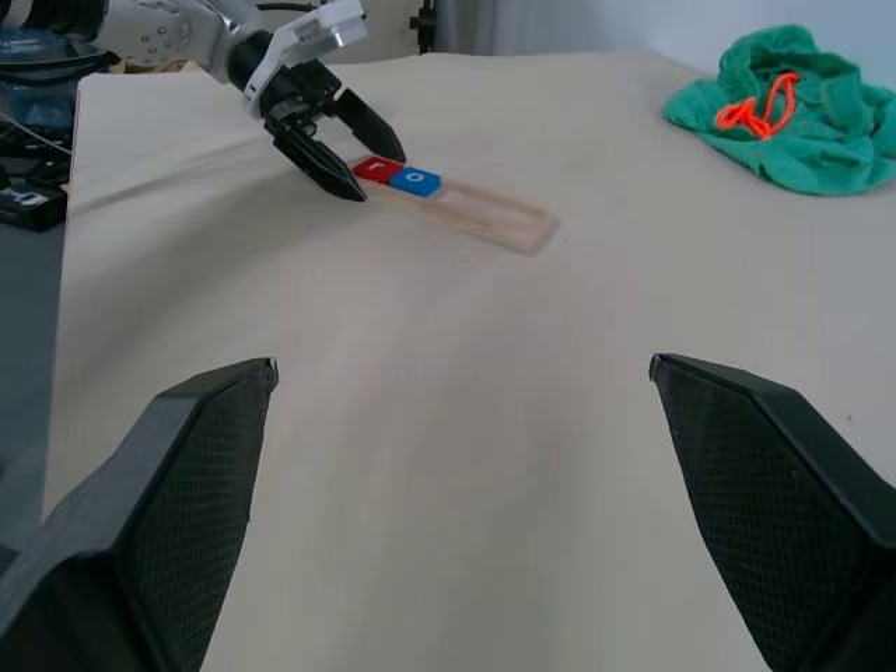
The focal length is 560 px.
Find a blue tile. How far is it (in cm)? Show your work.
Pixel: (422, 182)
Edges: (395, 175), (438, 188)
Size in pixels = √((438 − 395)² + (188 − 175)²) = 45 px
True size ≈ 3.8 cm
Distance = focal length × true size ÷ size in pixels = 560 × 3.8 ÷ 45 = 47.3 cm
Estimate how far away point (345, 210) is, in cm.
41.4
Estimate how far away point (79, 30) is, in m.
0.349
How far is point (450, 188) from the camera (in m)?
0.453
